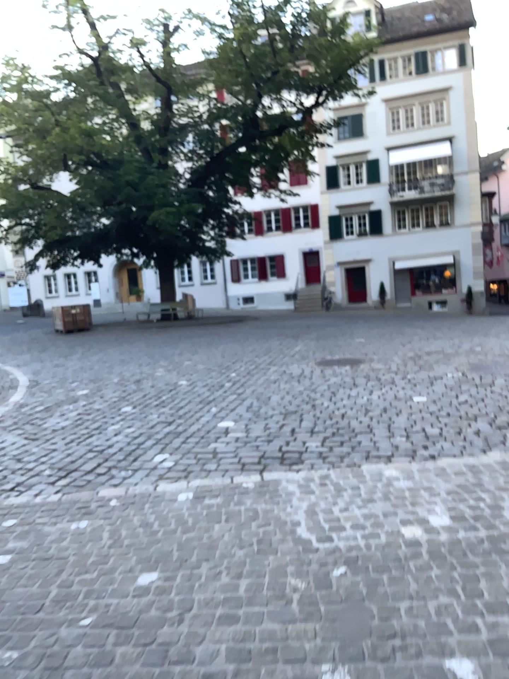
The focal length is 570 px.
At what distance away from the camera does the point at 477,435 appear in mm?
4191

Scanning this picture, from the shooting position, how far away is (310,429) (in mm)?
4887

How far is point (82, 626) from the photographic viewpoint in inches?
90.5

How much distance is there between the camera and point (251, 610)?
92.0 inches

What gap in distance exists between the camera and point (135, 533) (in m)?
3.16

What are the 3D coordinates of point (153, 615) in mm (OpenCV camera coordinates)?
(-410, 1166, 2342)

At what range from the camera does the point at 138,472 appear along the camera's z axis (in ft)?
14.1

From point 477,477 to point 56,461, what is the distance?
3223 millimetres

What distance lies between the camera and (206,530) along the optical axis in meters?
3.14

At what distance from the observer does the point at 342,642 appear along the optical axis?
2105mm

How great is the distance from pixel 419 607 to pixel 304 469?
6.05 feet

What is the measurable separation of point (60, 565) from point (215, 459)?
69.6 inches

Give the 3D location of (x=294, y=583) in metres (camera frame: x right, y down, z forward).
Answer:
(0.18, 1.11, 2.52)

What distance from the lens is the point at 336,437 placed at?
4629 mm

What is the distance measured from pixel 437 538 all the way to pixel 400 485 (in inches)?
30.5

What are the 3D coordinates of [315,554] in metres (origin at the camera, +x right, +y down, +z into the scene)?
(0.30, 1.09, 2.78)
